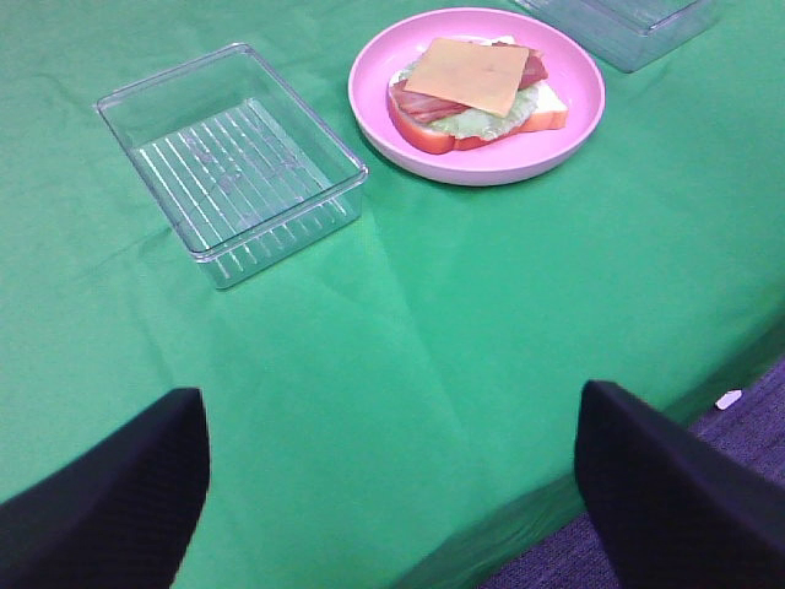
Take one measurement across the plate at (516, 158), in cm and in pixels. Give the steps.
Physical size: about 20.8 cm
Edges: (348, 96), (604, 96)
Size in the image = 604 - 348 = 256 px
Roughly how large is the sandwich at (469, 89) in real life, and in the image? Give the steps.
Physical size: about 13.5 cm
Edges: (387, 109), (546, 72)
Size in the image = sqrt((546 - 387)^2 + (109 - 72)^2) = 163 px
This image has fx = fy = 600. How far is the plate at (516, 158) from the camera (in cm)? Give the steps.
Depth = focal length * physical size / size in the image = 600 * 20.8 / 256 = 48.8 cm
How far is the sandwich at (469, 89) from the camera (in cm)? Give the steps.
Depth = focal length * physical size / size in the image = 600 * 13.5 / 163 = 49.7 cm
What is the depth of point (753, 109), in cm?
52.5
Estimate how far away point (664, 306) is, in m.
0.41
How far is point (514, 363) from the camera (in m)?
0.39
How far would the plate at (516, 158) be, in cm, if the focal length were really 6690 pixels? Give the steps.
Depth = focal length * physical size / size in the image = 6690 * 20.8 / 256 = 543.6 cm
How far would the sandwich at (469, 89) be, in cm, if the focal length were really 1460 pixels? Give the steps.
Depth = focal length * physical size / size in the image = 1460 * 13.5 / 163 = 120.9 cm
